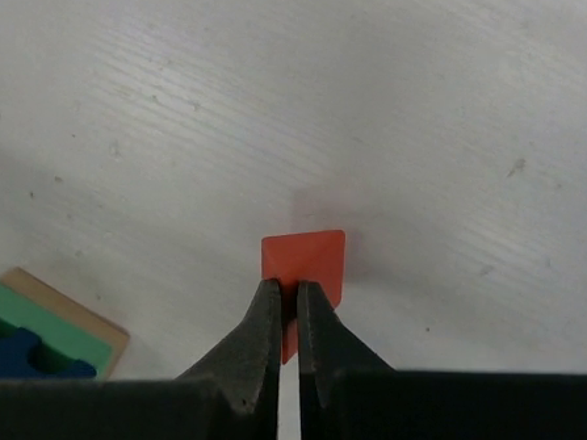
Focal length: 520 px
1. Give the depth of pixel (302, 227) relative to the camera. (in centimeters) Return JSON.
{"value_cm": 18.8}
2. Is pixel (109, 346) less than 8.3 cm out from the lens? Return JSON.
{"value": false}
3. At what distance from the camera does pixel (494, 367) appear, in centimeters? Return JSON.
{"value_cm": 18.9}
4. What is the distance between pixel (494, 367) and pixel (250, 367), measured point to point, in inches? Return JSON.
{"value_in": 5.3}
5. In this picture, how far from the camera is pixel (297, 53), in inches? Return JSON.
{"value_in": 6.7}
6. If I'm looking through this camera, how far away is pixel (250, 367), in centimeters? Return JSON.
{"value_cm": 8.5}
